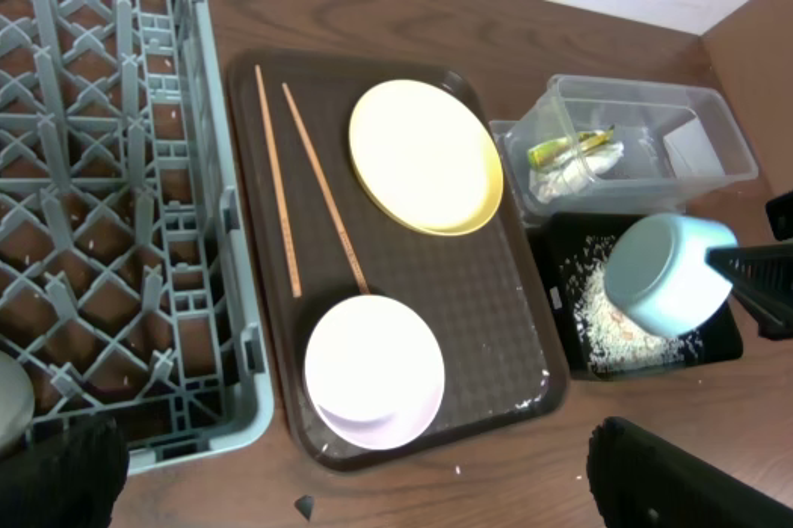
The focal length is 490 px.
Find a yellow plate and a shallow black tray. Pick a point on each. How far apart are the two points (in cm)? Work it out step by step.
Yellow plate: at (423, 145), depth ~ 54.0 cm
Shallow black tray: at (556, 240), depth ~ 57.4 cm
Difference across the image ~ 19.1 cm
Depth difference = 57.4 - 54.0 = 3.4 cm
Straight-line distance = sqrt(difference across the image**2 + depth difference**2) = sqrt(19.1**2 + 3.4**2) = 19.4 cm
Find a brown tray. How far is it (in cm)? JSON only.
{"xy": [462, 279], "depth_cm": 50.6}
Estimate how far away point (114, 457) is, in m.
0.092
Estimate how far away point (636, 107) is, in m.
0.638
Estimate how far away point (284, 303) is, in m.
0.422
